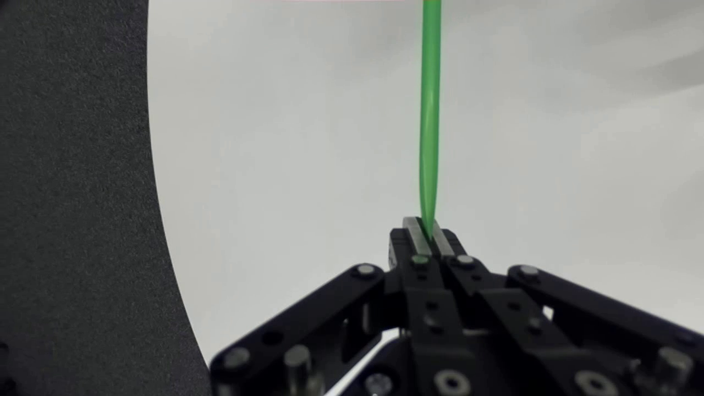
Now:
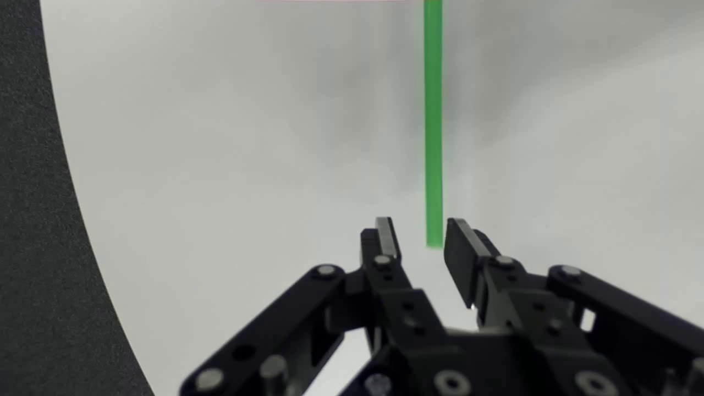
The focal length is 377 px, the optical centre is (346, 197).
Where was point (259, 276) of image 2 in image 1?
[290, 241]
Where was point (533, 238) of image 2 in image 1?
[501, 232]
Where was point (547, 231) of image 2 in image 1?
[512, 228]
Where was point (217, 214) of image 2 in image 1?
[263, 188]
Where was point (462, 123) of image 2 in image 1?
[458, 140]
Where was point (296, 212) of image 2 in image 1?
[325, 193]
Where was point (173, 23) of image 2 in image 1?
[250, 40]
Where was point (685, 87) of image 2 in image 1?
[618, 133]
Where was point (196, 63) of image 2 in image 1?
[263, 72]
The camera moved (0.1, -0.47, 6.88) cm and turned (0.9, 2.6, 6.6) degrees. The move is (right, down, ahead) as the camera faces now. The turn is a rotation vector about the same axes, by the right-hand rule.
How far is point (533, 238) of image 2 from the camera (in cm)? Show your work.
In image 1: (501, 232)
Lens distortion: small
Without the rotation = (501, 232) rotated by (-0.9, -2.6, -6.6) degrees = (485, 221)
Shift in x = 485 − 533 = -48 px
Pixels from centre = 485 − 346 = 139 px
Depth = (focal length × move right − pixels from centre × move ahead) ÷ shift = (377 × 0.1 − 139 × 6.88) ÷ (-48) = (37.7 − 956.32) ÷ (-48) = -918.62 ÷ (-48) = 19.1 cm
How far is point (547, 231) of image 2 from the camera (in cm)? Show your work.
In image 1: (512, 228)
Lens distortion: small
Without the rotation = (512, 228) rotated by (-0.9, -2.6, -6.6) degrees = (495, 215)
Shift in x = 495 − 547 = -52 px
Pixels from centre = 495 − 346 = 149 px
Depth = (focal length × move right − pixels from centre × move ahead) ÷ shift = (377 × 0.1 − 149 × 6.88) ÷ (-52) = (37.7 − 1025.12) ÷ (-52) = -987.42 ÷ (-52) = 19.0 cm
